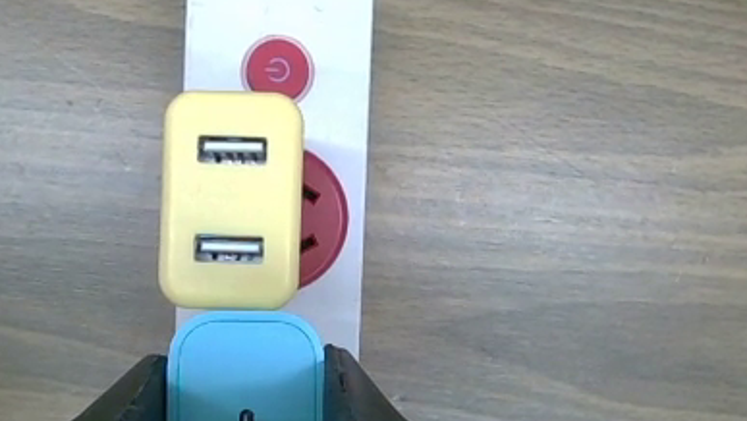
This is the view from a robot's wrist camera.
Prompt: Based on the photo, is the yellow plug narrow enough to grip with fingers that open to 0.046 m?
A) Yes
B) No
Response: A)

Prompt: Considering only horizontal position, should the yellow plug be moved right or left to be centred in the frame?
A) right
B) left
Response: A)

